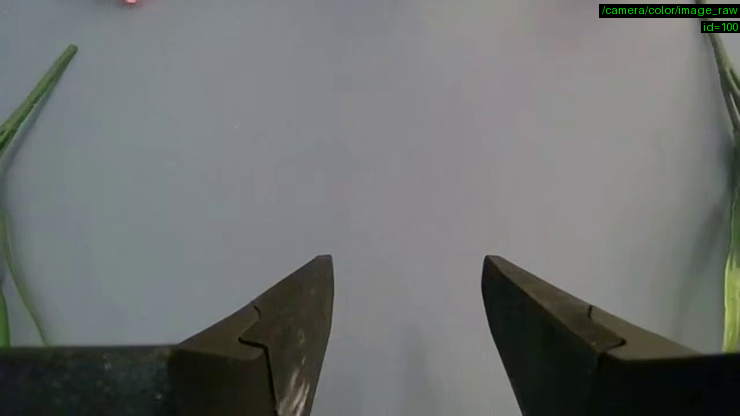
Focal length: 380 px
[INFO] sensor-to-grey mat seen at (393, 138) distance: 0.22 metres
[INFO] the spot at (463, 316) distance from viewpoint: 0.17 metres
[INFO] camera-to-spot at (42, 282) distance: 0.19 metres
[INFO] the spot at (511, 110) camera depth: 0.23 metres
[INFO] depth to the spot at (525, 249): 0.19 metres
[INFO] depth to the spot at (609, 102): 0.23 metres
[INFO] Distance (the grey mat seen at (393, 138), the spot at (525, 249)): 0.10 metres
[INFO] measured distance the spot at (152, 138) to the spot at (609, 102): 0.28 metres
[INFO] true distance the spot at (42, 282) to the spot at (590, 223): 0.28 metres
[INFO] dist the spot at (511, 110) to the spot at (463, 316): 0.13 metres
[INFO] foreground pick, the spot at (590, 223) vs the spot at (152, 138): the spot at (590, 223)
